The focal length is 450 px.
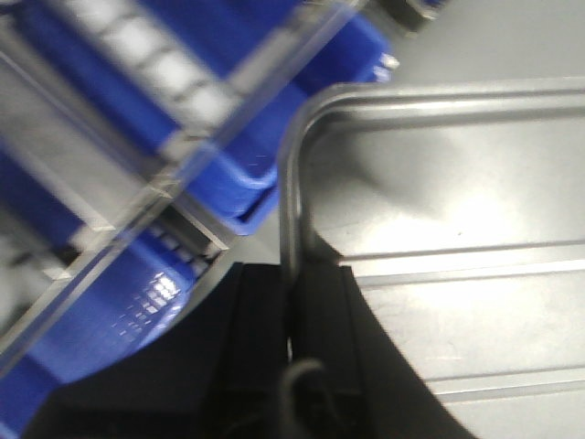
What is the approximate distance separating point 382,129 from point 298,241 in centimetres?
4.9

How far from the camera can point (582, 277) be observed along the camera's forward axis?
0.160 meters

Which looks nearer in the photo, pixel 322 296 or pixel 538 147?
pixel 322 296

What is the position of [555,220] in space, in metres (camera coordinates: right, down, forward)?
(0.092, 0.007, 0.152)

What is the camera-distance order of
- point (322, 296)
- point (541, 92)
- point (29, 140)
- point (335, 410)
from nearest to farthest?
1. point (335, 410)
2. point (322, 296)
3. point (541, 92)
4. point (29, 140)

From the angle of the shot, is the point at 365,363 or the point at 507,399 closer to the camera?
the point at 365,363

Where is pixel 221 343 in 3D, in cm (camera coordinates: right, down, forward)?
(-1.0, 2.5, 7.7)

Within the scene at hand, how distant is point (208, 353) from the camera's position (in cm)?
7.4

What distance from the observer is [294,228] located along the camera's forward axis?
4.65 inches

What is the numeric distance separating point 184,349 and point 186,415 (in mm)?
21

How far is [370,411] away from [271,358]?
0.022 m

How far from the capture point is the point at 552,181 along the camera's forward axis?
149mm

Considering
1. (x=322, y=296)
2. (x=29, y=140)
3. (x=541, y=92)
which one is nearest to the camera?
(x=322, y=296)

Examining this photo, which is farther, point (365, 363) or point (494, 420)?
point (494, 420)

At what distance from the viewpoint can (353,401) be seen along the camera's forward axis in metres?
0.068

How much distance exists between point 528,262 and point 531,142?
4.0cm

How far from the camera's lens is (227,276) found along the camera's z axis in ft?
0.351

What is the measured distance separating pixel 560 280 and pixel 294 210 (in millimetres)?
103

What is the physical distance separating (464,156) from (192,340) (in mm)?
108

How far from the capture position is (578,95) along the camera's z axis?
0.461 feet

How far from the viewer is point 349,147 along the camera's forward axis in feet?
0.465

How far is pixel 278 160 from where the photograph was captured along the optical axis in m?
0.123

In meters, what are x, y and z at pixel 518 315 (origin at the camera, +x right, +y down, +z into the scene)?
(0.082, 0.040, 0.158)
